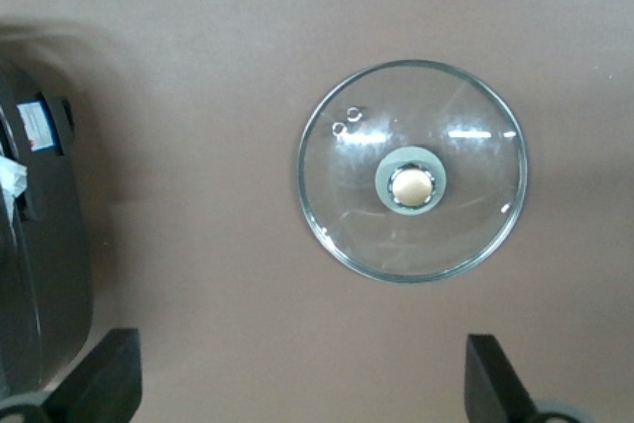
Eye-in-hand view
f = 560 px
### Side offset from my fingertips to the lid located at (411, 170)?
8.0 centimeters to the right.

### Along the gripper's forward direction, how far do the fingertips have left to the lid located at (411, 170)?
36.8 centimeters.

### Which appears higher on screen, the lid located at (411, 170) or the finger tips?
The lid located at (411, 170).

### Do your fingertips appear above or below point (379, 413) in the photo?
Above.

